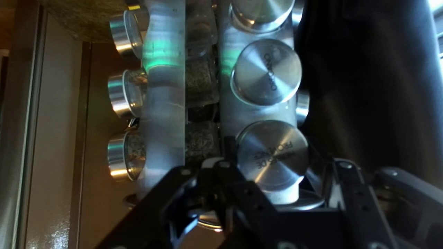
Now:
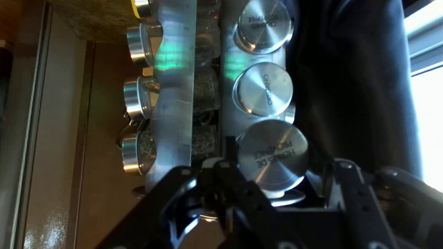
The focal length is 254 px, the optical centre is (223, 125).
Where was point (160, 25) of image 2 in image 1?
[146, 10]
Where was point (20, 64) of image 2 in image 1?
[16, 69]
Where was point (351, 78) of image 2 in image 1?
[369, 63]
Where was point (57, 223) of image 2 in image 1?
[59, 233]
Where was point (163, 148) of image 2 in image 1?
[153, 149]
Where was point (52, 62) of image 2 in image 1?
[48, 65]
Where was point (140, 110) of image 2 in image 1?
[128, 108]
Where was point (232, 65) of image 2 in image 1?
[231, 51]
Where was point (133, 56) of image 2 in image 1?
[118, 47]
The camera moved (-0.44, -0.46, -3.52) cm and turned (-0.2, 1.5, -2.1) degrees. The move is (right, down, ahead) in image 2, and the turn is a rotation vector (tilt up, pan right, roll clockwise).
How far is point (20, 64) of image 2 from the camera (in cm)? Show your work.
Same point in image 1: (16, 69)
Lens distortion: small
Corrected for the turn = (16, 69) rotated by (0.2, -1.5, 2.1) degrees = (7, 59)
Parallax in x = 7 − 20 = -13 px
Pixels from centre = 7 − 223 = -216 px
Depth = (focal length × move right − pixels from centre × move ahead) ÷ parallax = (254 × (-0.44) − (-216) × (-3.52)) ÷ (-13) = (-111.76 − 760.32) ÷ (-13) = -872.08 ÷ (-13) = 67.1 cm
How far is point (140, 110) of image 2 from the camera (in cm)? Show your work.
Same point in image 1: (128, 108)
Lens distortion: small
Corrected for the turn = (128, 108) rotated by (0.2, -1.5, 2.1) degrees = (121, 103)
Parallax in x = 121 − 140 = -19 px
Pixels from centre = 121 − 223 = -102 px
Depth = (focal length × move right − pixels from centre × move ahead) ÷ parallax = (254 × (-0.44) − (-102) × (-3.52)) ÷ (-19) = (-111.76 − 359.04) ÷ (-19) = -470.8 ÷ (-19) = 24.8 cm
